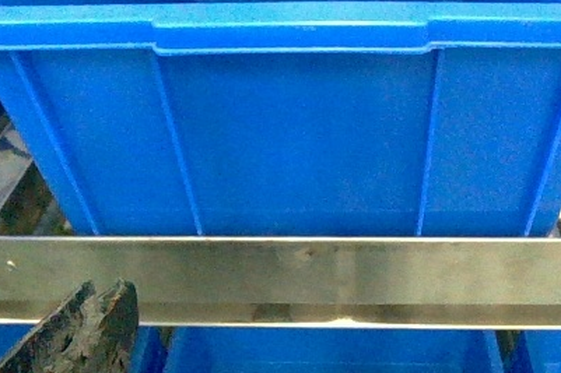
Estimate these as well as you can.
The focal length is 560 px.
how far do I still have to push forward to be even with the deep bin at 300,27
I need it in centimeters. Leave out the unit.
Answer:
16.3
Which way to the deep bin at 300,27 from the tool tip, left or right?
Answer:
left
